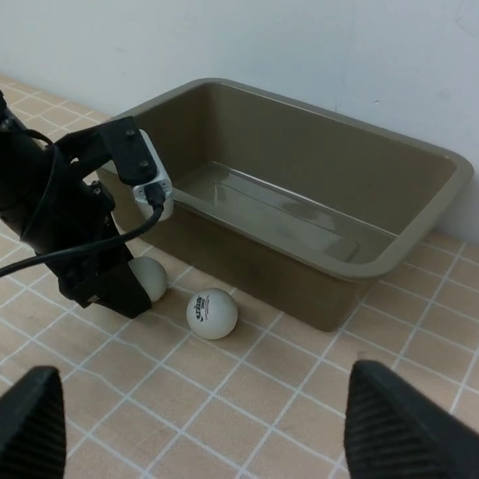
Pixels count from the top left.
The plain ball seen at column 211, row 307 measures 39 mm across.
Measured from the camera, the plain ball seen at column 211, row 307 is 455 mm away.
